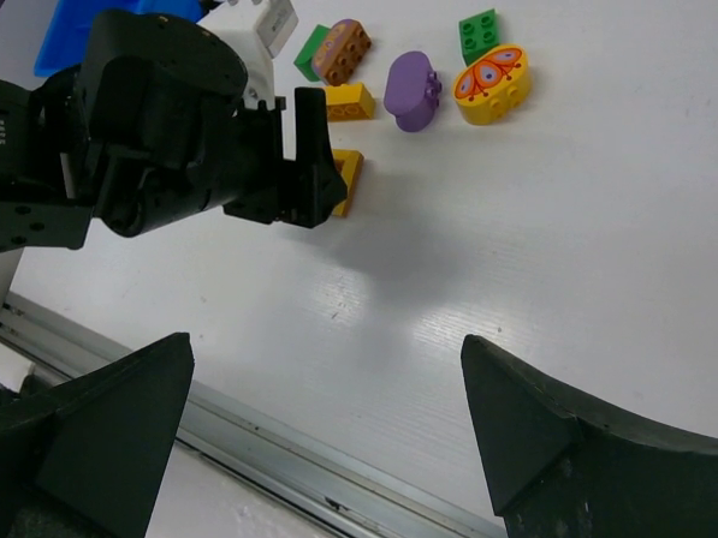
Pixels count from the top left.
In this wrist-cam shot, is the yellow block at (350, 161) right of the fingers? Yes
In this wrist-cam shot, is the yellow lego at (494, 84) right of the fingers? Yes
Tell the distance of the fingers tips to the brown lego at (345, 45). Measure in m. Around 0.402 m to the brown lego at (345, 45).
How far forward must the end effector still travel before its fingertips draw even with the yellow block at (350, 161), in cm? 29.3 cm from the fingertips.
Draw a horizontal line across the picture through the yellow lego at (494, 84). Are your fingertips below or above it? The fingertips appear below the yellow lego at (494, 84) in the picture.
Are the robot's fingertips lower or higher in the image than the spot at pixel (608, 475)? The robot's fingertips are higher in the image.
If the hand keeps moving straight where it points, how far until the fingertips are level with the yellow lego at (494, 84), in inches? 11.2 in forward.
